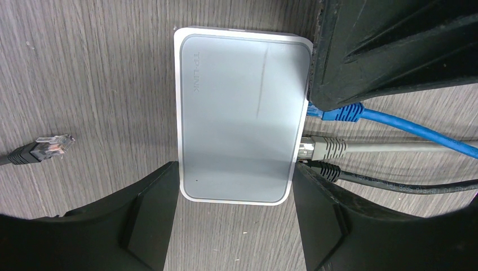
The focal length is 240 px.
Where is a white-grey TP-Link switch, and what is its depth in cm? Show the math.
Position in the image: (242, 113)
Endpoints: (177, 112), (304, 121)
Span in the image = √((304 - 177)² + (121 - 112)²) = 127 px
Actual span ≈ 6.8 cm
Distance = focal length × actual span / span in the image = 240 × 6.8 / 127 = 12.9 cm
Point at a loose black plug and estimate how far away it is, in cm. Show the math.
Position in the image: (45, 148)
Endpoints: (33, 141), (40, 161)
Span in the image = √((40 - 33)² + (161 - 141)²) = 21 px
Actual span ≈ 1.3 cm
Distance = focal length × actual span / span in the image = 240 × 1.3 / 21 = 14.9 cm
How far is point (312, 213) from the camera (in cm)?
10.0
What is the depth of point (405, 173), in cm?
17.7
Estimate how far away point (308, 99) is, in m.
0.127
